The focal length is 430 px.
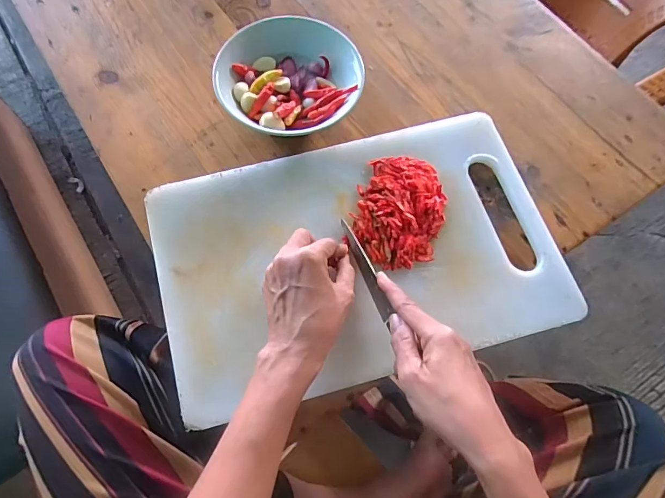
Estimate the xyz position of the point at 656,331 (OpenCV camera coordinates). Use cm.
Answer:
(76.8, 19.7, 111.1)

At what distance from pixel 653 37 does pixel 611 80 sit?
3.585ft

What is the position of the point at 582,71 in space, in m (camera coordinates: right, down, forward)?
(0.299, -0.216, 0.553)

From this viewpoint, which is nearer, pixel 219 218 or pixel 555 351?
pixel 219 218

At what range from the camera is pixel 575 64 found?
0.554 m

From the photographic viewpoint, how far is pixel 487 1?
0.581m

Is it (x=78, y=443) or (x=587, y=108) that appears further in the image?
(x=587, y=108)

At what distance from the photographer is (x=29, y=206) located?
0.752 meters

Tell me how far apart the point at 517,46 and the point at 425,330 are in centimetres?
40.8

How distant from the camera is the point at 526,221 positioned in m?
0.475

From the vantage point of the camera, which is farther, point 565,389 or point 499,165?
point 565,389

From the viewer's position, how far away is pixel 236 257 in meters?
0.426

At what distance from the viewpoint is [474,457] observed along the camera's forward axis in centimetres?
29.6

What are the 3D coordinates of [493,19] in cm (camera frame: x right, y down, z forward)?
(20.3, -29.4, 57.2)

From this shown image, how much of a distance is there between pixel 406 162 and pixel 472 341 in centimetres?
19.4

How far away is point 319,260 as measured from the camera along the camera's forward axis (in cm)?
35.6

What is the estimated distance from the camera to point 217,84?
43.8cm

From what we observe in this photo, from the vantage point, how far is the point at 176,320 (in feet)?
1.296

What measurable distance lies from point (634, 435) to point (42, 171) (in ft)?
3.961

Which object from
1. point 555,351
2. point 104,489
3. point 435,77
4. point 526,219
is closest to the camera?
point 104,489

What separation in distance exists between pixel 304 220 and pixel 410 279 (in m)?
0.123

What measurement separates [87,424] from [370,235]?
33.2 centimetres

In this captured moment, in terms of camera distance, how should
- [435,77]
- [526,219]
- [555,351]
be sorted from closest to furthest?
[526,219] → [435,77] → [555,351]
